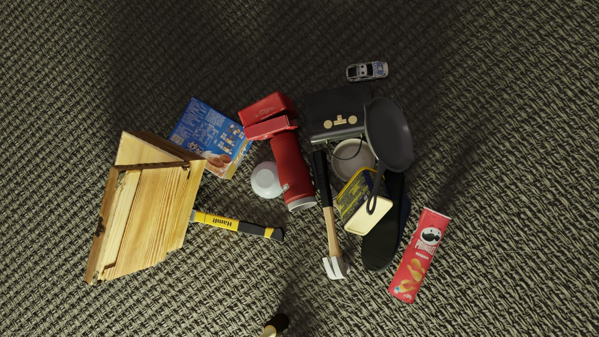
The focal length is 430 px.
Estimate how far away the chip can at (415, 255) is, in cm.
105.9
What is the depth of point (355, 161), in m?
1.093
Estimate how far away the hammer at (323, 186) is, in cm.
109.8
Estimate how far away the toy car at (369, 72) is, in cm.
114.6
